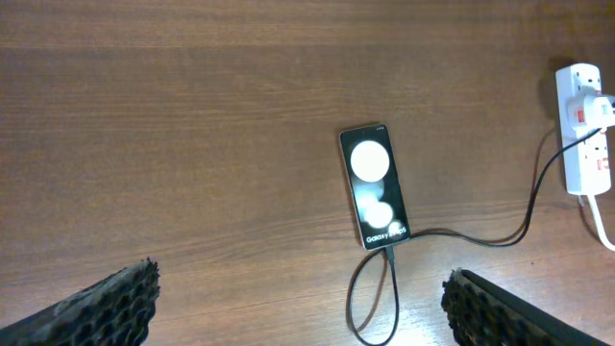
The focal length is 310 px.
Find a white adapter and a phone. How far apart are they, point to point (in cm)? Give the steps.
White adapter: at (586, 106), depth ≈ 45.5 cm
Phone: at (363, 140), depth ≈ 42.8 cm
Gap in the image plane ≈ 33.8 cm
Depth gap = 45.5 - 42.8 = 2.7 cm
Total distance = sqrt(gap in the image plane^2 + depth gap^2) = sqrt(33.8^2 + 2.7^2) = 33.9 cm
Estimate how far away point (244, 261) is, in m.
0.40
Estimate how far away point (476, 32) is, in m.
0.48
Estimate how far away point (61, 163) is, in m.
0.36
